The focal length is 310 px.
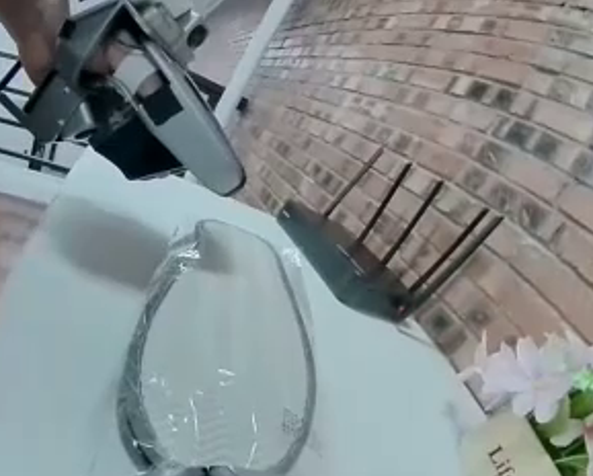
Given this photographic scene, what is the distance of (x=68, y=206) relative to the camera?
23.8cm

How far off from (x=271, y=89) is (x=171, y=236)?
1.453 meters

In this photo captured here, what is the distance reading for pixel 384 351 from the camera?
1.226 feet

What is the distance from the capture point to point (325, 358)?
0.277 meters

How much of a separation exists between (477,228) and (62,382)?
2.123ft

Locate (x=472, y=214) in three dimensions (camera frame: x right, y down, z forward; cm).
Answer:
(33.2, -5.3, 58.9)

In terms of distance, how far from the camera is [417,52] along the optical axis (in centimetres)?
84.6

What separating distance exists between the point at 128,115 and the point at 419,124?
721 millimetres

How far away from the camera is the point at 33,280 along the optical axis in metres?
0.145

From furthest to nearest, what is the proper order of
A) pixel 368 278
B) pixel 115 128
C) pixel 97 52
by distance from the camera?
1. pixel 368 278
2. pixel 115 128
3. pixel 97 52

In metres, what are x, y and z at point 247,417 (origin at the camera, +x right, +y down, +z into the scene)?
(-0.025, 0.107, 0.164)

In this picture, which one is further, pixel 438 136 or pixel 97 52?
pixel 438 136

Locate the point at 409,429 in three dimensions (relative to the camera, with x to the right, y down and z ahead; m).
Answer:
(0.116, 0.171, 0.260)

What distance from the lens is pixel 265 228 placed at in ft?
1.662

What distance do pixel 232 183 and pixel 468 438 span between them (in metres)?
0.347

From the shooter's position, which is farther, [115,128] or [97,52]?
[115,128]

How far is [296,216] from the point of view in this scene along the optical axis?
546mm

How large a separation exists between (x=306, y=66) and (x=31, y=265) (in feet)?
4.648

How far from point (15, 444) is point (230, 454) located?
0.107 metres

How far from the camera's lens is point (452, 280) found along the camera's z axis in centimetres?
57.2

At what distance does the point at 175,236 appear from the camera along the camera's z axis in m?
0.305

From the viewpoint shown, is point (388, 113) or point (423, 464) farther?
point (388, 113)

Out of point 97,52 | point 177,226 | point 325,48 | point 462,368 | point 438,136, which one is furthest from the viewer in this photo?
point 325,48
